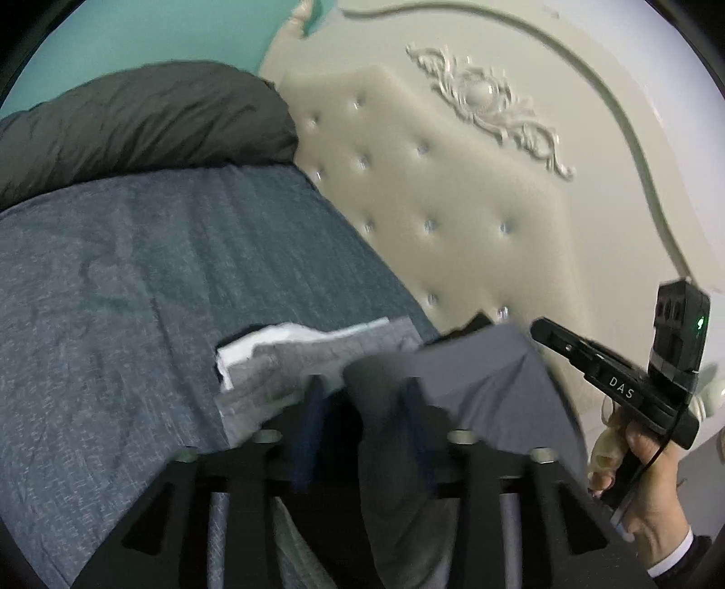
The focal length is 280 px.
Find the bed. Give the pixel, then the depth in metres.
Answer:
(136, 272), 0.317 metres

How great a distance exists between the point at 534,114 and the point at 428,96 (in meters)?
0.185

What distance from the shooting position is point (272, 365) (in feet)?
0.845

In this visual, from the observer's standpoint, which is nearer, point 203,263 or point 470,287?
point 203,263

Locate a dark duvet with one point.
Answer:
(136, 123)

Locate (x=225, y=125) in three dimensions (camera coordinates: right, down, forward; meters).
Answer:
(-0.275, -0.376, 0.430)

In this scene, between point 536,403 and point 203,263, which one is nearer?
point 536,403

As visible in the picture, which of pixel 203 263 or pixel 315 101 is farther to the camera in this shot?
pixel 315 101

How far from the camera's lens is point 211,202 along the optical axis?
449 millimetres

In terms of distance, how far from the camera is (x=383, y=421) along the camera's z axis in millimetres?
126

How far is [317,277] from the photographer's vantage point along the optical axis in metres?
0.473

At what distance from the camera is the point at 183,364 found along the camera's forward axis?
29.9 centimetres

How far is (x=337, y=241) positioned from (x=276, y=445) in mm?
493

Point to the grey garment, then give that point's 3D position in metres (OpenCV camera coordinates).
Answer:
[476, 376], at (0.068, 0.038, 0.158)

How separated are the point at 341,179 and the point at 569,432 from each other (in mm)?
572

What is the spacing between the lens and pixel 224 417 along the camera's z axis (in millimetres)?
221

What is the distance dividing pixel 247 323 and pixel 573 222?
48.2 cm

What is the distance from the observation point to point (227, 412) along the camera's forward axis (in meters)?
0.219

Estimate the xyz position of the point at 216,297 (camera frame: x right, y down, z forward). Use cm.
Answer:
(-20.8, -2.2, 36.9)

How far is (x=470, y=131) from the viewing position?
0.355 m
